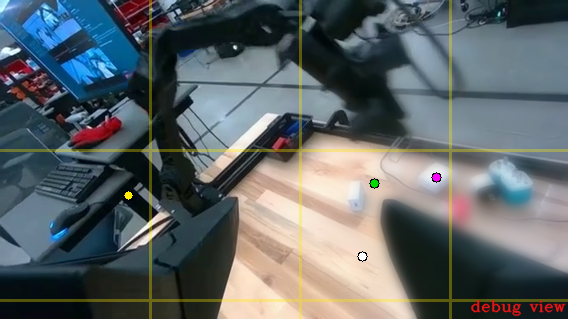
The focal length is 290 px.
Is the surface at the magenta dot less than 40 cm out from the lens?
no
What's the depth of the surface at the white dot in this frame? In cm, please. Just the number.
50.3
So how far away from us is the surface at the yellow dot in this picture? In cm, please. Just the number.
102.7
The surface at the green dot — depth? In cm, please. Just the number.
61.0
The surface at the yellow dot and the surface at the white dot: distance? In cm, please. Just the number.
86.9
